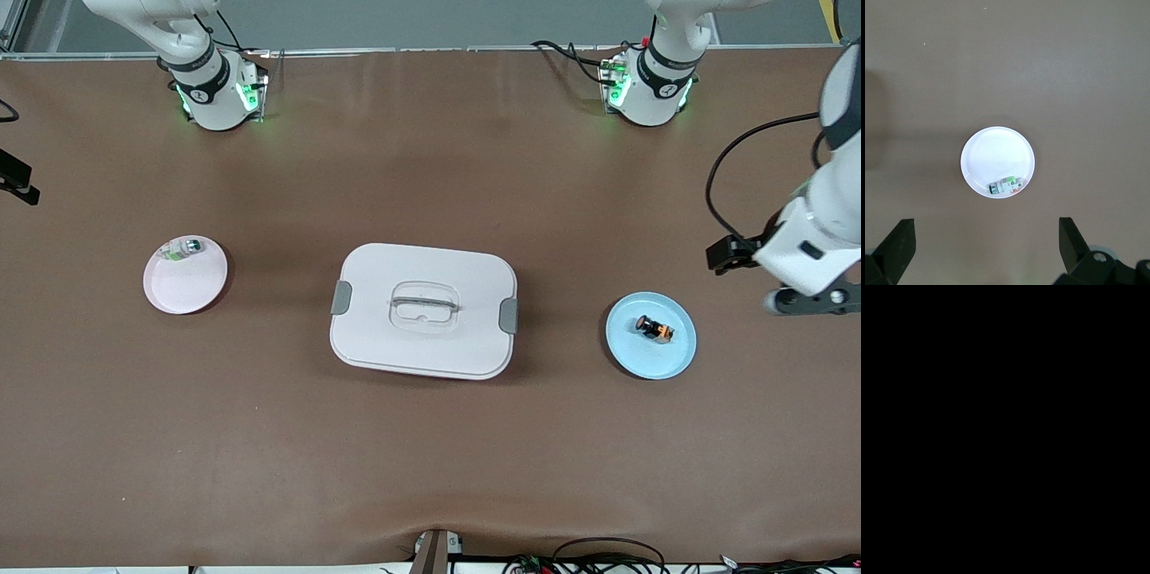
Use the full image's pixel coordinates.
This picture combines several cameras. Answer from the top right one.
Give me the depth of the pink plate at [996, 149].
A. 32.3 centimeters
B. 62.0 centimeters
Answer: B.
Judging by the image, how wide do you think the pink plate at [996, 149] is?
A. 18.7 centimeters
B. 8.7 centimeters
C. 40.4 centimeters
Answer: A.
